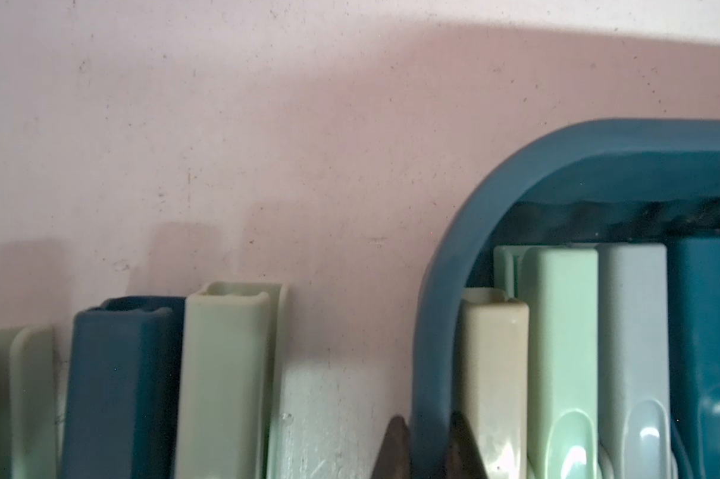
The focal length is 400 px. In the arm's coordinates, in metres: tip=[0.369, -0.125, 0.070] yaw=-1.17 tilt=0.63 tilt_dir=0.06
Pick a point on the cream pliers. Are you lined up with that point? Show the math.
Cream pliers: pixel (494, 391)
Going straight down, the gripper lands at: (414, 443)
Error right in the image ≈ 0.026 m
Error up in the image ≈ 0.006 m
Image right, in the arm's axes = (cos(yaw), sin(yaw)) = (cos(-1.17), sin(-1.17)) = (0.390, -0.921)
Image up, in the arm's axes = (-sin(yaw), cos(yaw)) = (0.921, 0.390)
Move = error right × image right + error up × image up = 0.026 × (0.390, -0.921) + 0.006 × (0.921, 0.390) = (0.016, -0.022) m
Target = tip + move = (0.369, -0.125) + (0.016, -0.022) = (0.385, -0.147) m
Length of the move = √(0.016² + (-0.022)²) = 0.027 m
Lined up (within 0.02 m)? 0.027 ≥ 0.02, so no
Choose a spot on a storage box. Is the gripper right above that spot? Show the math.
Storage box: pixel (477, 222)
Going straight down, the gripper lands at: (414, 443)
Error right in the image ≈ 0.011 m
Error up in the image ≈ 0.049 m
Image right, in the arm's axes = (cos(yaw), sin(yaw)) = (cos(-1.17), sin(-1.17)) = (0.390, -0.921)
Image up, in the arm's axes = (-sin(yaw), cos(yaw)) = (0.921, 0.390)
Move = error right × image right + error up × image up = 0.011 × (0.390, -0.921) + 0.049 × (0.921, 0.390) = (0.049, 0.009) m
Target = tip + move = (0.369, -0.125) + (0.049, 0.009) = (0.418, -0.116) m
Length of the move = √(0.049² + 0.009²) = 0.050 m
Lined up (within 0.02 m)? 0.050 ≥ 0.02, so no
